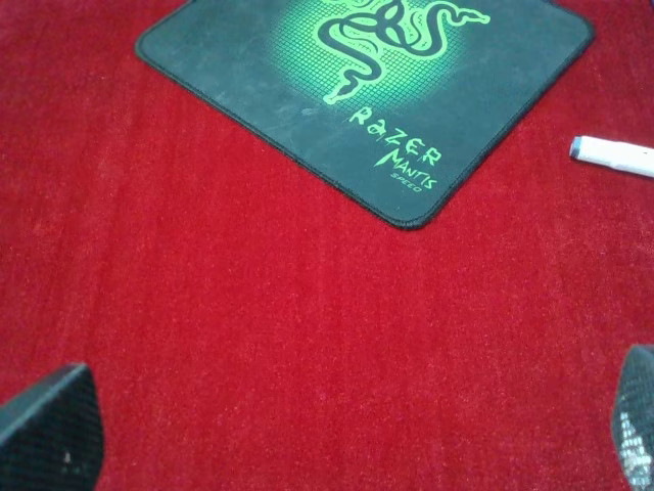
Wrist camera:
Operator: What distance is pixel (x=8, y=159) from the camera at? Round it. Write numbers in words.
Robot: forty-three centimetres
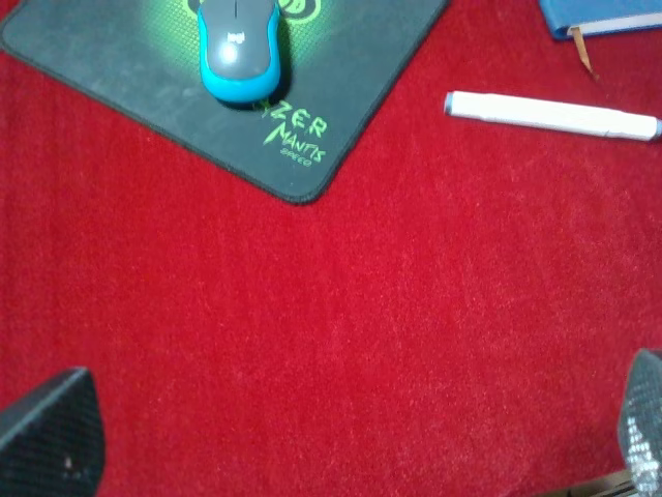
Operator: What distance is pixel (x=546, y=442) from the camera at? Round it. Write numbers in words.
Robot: thirty-eight centimetres
